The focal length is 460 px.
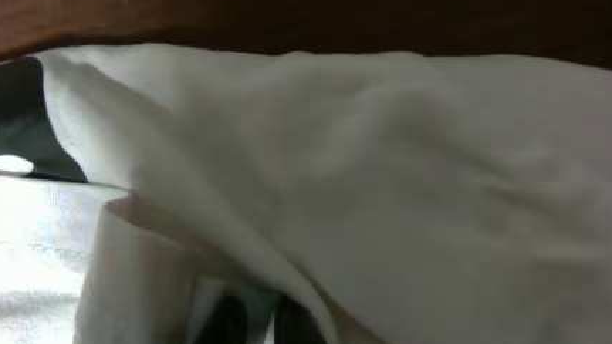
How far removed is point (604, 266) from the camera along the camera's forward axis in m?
0.100

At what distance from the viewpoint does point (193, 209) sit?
3.81 inches

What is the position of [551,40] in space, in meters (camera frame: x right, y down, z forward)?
(0.050, -0.027, 0.098)

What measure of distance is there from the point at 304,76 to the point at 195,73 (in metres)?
0.023

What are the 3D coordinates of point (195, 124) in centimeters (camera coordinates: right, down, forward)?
(-2.3, -1.0, 9.5)

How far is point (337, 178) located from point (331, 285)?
23 millimetres

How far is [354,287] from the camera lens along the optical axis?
99 millimetres

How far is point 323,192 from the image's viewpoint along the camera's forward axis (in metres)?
0.097

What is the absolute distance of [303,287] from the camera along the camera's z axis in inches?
3.87

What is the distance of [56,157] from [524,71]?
0.332 feet

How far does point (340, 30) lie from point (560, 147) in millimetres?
50

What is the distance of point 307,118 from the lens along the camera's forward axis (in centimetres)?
9.6

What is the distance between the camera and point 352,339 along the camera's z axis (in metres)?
0.102

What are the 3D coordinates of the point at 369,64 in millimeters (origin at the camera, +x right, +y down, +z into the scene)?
(13, -22, 95)

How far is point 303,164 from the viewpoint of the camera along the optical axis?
96 millimetres

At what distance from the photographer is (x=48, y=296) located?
0.104 meters

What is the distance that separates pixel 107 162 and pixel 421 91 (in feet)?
0.221

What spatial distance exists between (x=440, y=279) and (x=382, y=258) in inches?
0.50
